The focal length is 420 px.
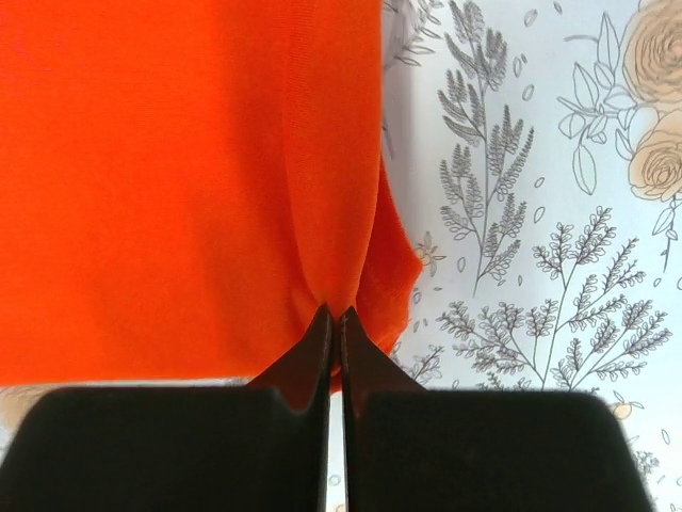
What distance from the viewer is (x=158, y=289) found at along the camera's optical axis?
0.539 feet

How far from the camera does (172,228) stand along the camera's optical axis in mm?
158

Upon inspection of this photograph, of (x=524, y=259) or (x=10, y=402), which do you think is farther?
(x=10, y=402)

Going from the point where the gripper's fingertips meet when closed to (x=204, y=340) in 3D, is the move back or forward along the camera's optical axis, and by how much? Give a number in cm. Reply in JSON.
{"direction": "forward", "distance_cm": 2.1}

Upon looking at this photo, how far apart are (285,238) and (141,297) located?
2.47 inches

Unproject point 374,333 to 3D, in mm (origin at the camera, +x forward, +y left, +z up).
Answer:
(167, -13, -29)

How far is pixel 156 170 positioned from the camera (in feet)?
0.497

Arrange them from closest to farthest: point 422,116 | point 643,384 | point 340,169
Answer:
1. point 340,169
2. point 422,116
3. point 643,384

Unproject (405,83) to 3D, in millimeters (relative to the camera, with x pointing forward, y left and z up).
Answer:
(154, -24, 65)

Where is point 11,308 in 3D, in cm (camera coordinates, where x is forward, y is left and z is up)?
(16.4, 13.1, -1.9)

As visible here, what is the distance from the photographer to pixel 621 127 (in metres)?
0.159

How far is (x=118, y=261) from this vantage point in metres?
0.161

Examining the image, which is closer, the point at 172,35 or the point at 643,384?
the point at 172,35

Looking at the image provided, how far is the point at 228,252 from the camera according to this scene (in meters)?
0.160

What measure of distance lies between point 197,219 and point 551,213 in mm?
141

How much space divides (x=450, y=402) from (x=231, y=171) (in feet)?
0.446

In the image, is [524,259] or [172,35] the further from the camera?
[524,259]

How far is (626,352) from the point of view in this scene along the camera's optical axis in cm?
19.2

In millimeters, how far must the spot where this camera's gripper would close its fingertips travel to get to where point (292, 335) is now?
29

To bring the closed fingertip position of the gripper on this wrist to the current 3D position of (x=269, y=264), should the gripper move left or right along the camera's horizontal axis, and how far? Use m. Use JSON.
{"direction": "left", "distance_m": 0.026}

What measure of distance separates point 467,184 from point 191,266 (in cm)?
11.3

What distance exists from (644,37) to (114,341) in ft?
0.759

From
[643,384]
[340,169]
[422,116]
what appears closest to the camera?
[340,169]

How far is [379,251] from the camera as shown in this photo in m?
0.161

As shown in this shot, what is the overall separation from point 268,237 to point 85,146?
72mm

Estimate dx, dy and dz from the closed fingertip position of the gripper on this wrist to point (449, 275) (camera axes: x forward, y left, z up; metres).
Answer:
(0.031, -0.048, 0.013)

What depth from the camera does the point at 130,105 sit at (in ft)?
0.472
